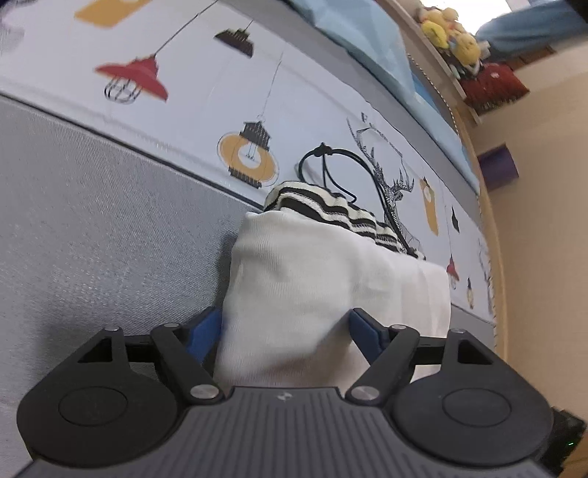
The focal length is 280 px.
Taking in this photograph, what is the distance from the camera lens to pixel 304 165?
293mm

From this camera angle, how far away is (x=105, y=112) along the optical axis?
16.5cm

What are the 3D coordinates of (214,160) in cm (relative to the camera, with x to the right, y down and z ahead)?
(-6.3, -7.4, 22.3)

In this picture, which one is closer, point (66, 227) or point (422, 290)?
point (66, 227)

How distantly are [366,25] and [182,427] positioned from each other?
0.702 m

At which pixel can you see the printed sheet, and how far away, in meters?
(176,121), 0.207 meters

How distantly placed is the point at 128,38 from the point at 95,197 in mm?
189

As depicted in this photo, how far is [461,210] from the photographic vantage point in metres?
0.670

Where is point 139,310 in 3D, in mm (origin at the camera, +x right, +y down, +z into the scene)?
(-95, 41, 155)

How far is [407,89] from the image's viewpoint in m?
0.575

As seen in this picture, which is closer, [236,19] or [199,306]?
[199,306]

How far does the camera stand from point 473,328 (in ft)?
1.745

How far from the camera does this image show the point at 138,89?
0.616 feet

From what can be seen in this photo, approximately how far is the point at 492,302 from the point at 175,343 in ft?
3.182

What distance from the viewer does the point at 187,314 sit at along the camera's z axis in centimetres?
17.6

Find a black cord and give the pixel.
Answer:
(323, 149)

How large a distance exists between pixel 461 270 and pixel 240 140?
1.851 feet

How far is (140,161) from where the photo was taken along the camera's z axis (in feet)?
0.584

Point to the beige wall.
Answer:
(543, 220)

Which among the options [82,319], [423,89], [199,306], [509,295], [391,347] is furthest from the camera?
[509,295]
